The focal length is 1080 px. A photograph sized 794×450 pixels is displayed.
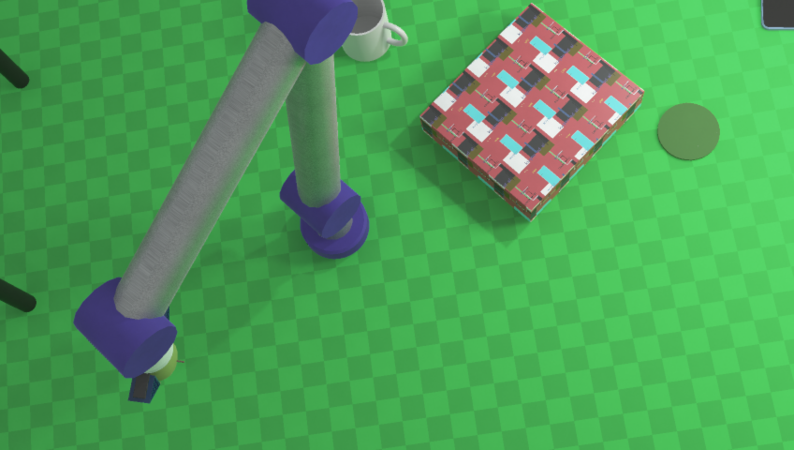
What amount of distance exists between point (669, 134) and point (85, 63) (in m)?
0.946

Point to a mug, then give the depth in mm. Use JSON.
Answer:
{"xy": [374, 38], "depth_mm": 1672}

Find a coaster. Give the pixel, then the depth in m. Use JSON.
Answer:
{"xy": [688, 131], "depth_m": 1.641}

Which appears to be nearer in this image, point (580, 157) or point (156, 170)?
point (580, 157)

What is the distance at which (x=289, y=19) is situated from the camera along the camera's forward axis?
3.557ft

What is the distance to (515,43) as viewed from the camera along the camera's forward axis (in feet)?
5.425

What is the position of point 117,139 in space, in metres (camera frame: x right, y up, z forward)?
(-0.449, 0.138, 1.743)

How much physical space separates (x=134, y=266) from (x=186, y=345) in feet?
1.544

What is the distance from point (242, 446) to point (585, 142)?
0.670 meters

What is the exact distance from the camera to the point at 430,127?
1.639 metres

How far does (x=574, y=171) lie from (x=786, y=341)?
1.268ft

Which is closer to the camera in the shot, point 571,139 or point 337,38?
point 337,38

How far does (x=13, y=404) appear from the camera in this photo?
5.359 feet

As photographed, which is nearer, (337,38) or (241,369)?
(337,38)

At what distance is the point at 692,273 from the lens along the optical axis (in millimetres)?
1582

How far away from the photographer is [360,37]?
1.656 metres

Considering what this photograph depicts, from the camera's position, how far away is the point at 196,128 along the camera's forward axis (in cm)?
173.3

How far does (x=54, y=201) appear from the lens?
172.3 cm

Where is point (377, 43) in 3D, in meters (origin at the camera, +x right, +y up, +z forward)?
(-0.030, 0.283, 1.692)
